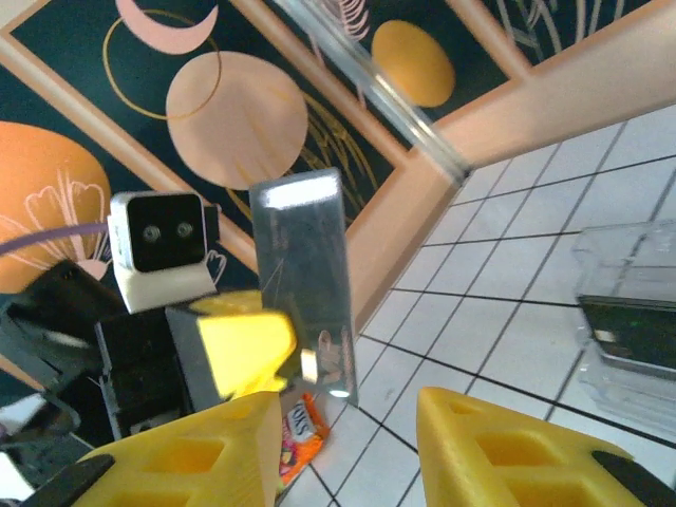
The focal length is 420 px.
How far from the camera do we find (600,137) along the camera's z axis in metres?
0.56

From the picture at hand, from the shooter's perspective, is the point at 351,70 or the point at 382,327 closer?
the point at 382,327

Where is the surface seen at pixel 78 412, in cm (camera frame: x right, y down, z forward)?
(-17.1, 10.2, 27.3)

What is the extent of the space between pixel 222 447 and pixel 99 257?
706 millimetres

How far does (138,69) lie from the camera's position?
2.280 feet

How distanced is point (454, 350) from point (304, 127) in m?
0.51

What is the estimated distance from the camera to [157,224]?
218 mm

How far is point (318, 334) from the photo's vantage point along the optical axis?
0.16 m

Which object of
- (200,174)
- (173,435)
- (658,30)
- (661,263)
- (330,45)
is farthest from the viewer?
(330,45)

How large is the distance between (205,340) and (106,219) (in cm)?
60.2

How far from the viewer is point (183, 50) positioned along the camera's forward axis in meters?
0.72

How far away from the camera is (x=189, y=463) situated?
0.07 metres

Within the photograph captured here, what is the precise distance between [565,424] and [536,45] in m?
0.51

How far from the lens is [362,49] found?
2.637ft

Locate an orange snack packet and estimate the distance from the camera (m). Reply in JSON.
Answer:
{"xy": [298, 431], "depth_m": 0.588}

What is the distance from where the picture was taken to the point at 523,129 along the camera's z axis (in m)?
0.71

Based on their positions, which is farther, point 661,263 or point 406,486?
point 406,486

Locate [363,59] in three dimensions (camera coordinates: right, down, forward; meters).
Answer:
(0.051, -0.387, 0.811)
